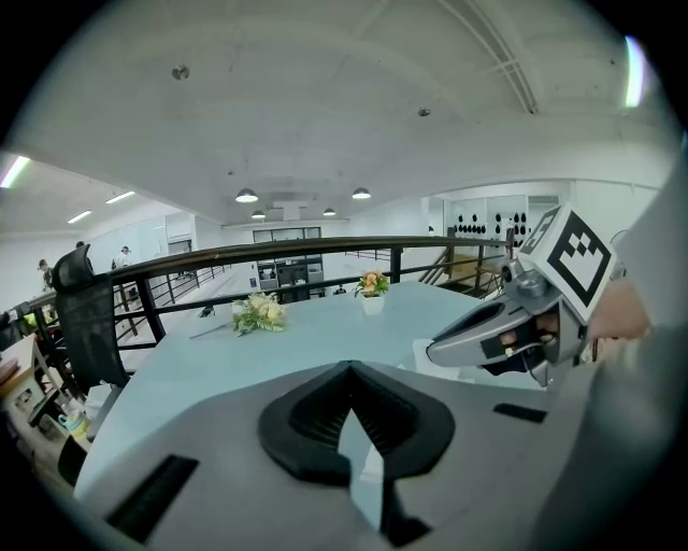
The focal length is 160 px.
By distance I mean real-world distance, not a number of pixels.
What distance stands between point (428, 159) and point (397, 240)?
11.929 ft

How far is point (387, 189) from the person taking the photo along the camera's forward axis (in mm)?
4765

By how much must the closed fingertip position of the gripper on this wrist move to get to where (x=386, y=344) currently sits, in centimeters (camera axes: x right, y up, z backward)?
(8.7, -10.6, -25.7)

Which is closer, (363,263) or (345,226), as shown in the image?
(363,263)

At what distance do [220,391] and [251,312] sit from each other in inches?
10.11

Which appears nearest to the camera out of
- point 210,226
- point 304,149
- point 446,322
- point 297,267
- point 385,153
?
point 446,322

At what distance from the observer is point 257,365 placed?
0.986 feet

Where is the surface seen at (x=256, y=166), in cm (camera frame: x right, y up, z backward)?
(-236.5, 294.8, -342.8)

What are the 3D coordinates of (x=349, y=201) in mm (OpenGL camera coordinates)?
(129, 3122, -6215)

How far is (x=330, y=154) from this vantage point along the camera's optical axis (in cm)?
358.9

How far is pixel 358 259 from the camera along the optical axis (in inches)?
251.04

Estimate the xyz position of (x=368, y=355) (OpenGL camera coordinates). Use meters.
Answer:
(0.047, -0.169, -0.334)

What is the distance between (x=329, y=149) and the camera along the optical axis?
11.010ft

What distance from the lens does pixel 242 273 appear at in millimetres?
5883

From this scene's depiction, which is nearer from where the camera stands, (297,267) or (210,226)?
(210,226)

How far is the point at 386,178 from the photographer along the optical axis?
4.43 meters

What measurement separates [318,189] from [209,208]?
374.8cm

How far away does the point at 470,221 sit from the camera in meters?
3.90

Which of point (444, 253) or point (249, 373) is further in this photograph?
point (444, 253)

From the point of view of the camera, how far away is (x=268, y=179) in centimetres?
420.5

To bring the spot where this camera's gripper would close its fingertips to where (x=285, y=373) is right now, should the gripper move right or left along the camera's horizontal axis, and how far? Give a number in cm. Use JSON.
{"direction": "left", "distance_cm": 12.9}

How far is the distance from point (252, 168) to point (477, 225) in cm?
639.2

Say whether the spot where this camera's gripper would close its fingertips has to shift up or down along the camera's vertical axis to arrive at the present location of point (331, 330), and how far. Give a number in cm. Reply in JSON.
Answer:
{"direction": "down", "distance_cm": 9.3}

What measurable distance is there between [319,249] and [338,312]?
1.139 feet

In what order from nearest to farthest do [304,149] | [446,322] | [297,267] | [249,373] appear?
[249,373], [446,322], [304,149], [297,267]

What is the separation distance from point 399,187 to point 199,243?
6.15m

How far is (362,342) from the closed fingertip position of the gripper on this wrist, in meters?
0.29
